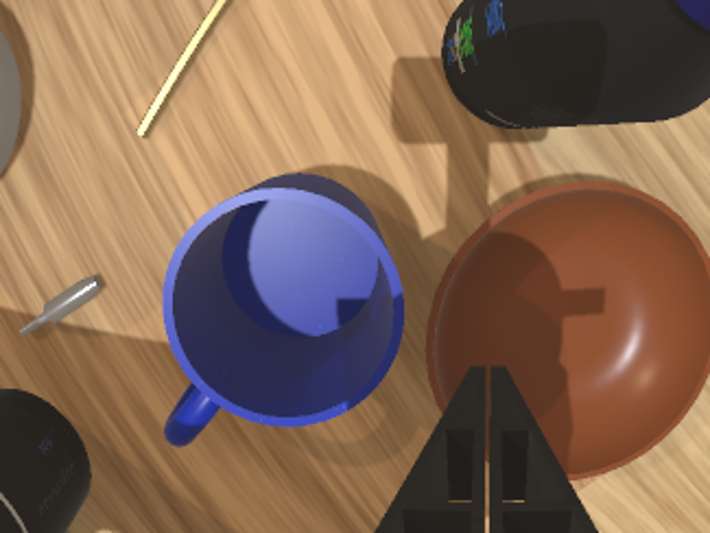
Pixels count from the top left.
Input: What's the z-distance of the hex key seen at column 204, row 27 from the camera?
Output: ~24.0 centimeters
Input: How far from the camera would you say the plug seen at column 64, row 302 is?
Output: ~25.5 centimeters
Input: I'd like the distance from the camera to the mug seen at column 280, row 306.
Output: ~26.2 centimeters
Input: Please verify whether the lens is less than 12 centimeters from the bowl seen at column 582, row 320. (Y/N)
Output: N
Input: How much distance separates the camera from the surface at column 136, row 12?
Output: ~24.3 centimeters
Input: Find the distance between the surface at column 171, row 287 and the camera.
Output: ~17.9 centimeters
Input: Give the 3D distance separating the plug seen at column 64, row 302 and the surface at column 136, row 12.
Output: ~11.9 centimeters
